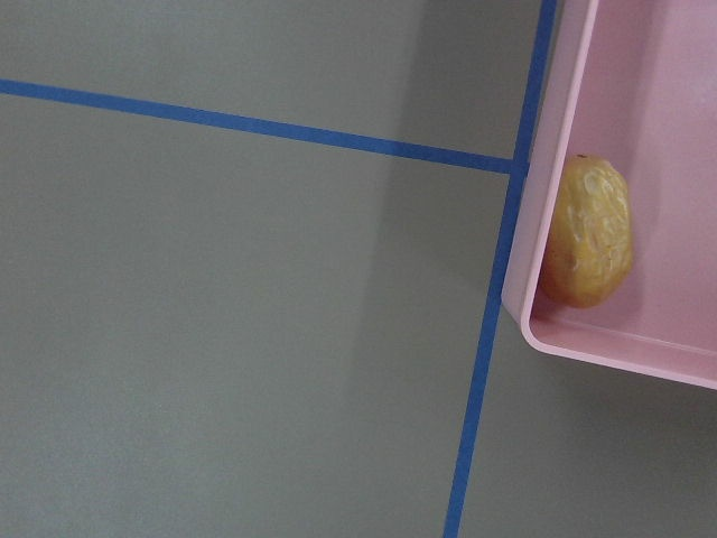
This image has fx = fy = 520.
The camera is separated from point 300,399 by 37 centimeters.
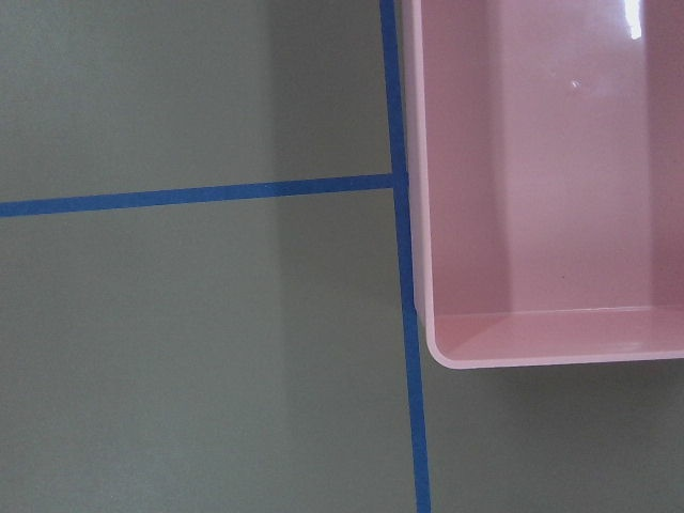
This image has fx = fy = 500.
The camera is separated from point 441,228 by 34 centimeters.
